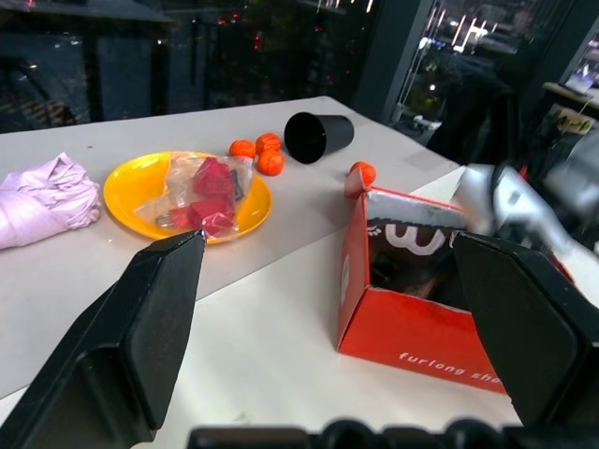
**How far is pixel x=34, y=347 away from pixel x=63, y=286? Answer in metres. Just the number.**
0.058

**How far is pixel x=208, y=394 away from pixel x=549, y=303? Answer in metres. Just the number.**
0.237

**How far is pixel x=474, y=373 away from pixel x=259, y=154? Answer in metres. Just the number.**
0.400

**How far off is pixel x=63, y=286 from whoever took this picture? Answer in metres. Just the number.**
0.301

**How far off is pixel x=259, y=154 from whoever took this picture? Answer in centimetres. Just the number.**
55.4

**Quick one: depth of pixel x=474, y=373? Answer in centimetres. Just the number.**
29.2

